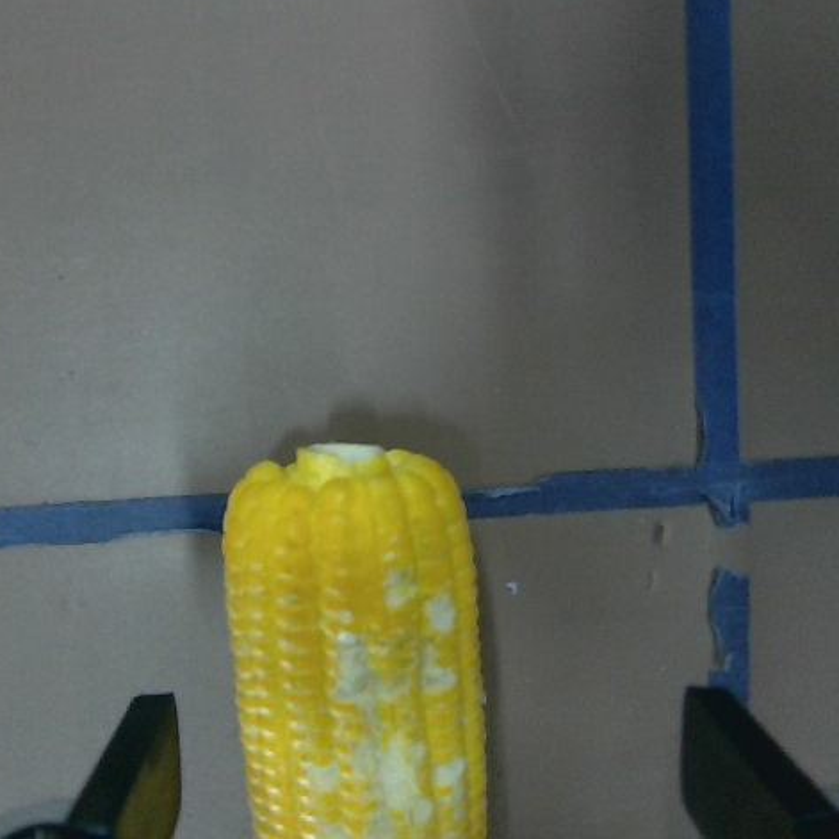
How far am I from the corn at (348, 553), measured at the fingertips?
3.6 centimetres
